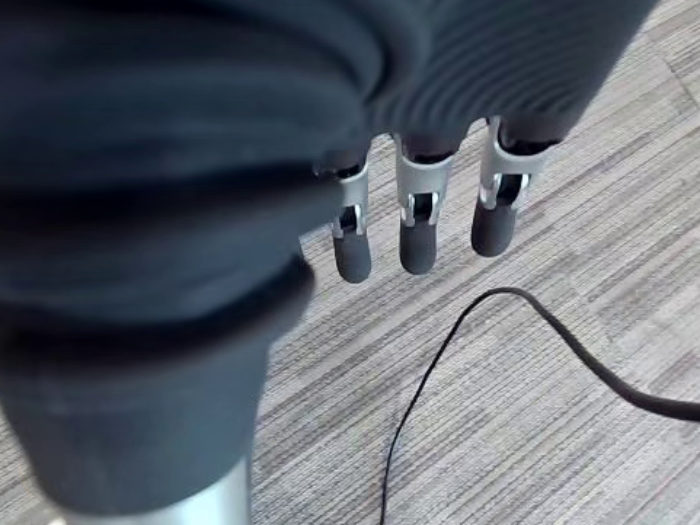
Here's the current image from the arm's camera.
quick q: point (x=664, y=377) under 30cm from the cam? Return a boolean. false
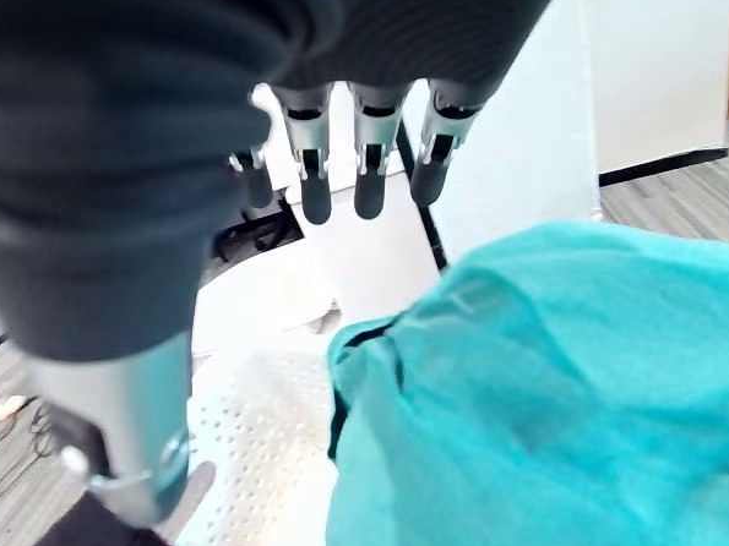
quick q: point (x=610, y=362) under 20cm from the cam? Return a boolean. true
